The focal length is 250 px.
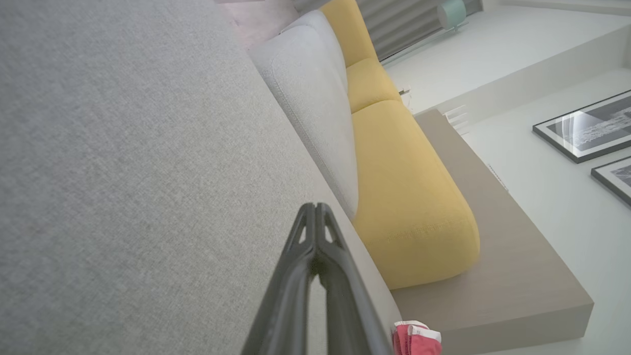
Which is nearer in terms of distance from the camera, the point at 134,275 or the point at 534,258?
the point at 134,275

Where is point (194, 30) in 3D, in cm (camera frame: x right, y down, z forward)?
(-13.4, -16.4, 27.8)

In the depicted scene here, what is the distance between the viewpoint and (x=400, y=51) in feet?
11.206

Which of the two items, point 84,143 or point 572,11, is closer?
point 84,143

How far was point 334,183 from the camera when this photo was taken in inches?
28.58

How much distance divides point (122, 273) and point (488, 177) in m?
1.395

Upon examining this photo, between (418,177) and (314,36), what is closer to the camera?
(418,177)

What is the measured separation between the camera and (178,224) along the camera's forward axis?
168 millimetres

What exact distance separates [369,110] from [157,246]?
1568mm

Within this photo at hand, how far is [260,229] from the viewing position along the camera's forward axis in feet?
0.792

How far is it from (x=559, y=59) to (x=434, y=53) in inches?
49.60

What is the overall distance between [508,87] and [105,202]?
2.312 m

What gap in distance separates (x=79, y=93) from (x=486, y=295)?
1.063m

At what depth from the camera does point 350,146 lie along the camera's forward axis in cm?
98.3

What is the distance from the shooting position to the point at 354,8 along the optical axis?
2.553 m

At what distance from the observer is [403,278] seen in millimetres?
870

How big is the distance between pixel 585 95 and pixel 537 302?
1.693 metres

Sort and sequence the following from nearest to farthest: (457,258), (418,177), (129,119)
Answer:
(129,119), (457,258), (418,177)

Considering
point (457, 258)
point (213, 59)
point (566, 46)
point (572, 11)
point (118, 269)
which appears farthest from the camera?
point (572, 11)

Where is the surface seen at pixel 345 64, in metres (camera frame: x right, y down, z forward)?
(0.321, -1.192, 2.681)

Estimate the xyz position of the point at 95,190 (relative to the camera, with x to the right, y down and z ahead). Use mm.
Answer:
(-122, 7, 133)

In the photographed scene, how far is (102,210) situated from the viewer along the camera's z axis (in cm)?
13.3

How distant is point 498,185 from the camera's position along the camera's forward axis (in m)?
1.108
